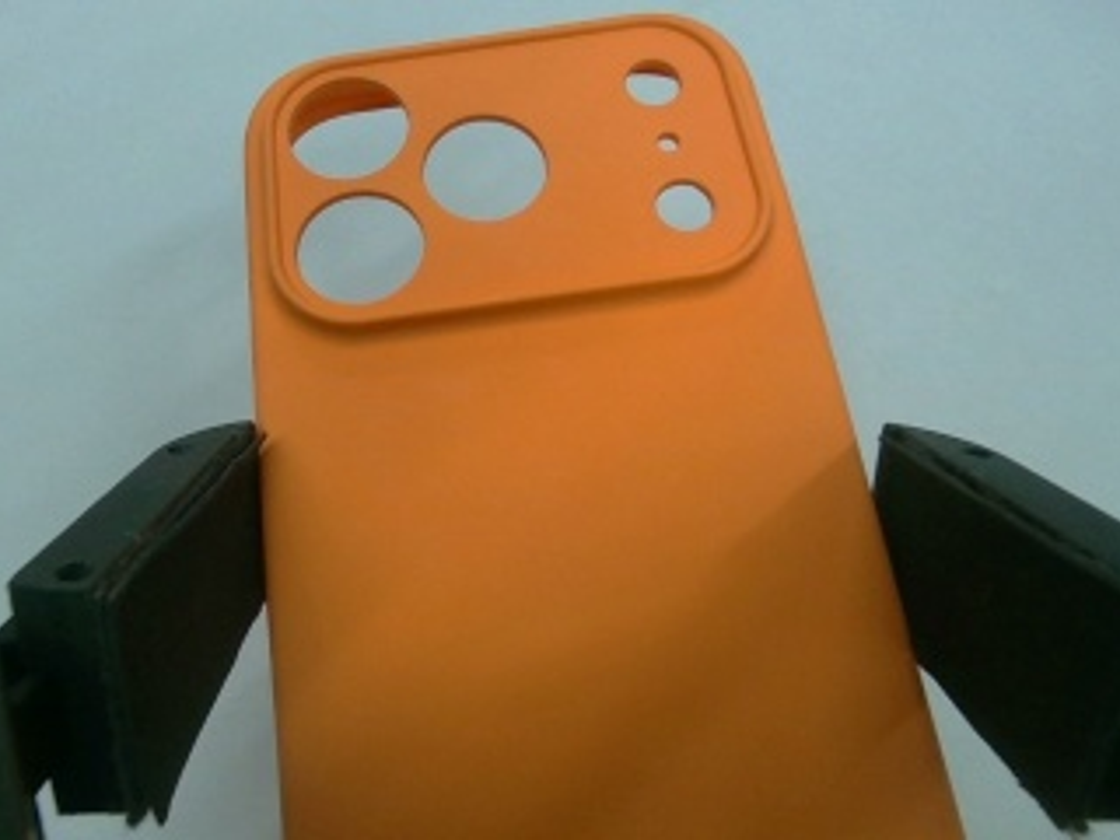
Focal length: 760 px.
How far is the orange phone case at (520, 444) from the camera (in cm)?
8.7
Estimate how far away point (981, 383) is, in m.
0.165
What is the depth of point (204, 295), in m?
0.174
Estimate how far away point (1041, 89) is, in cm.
19.6
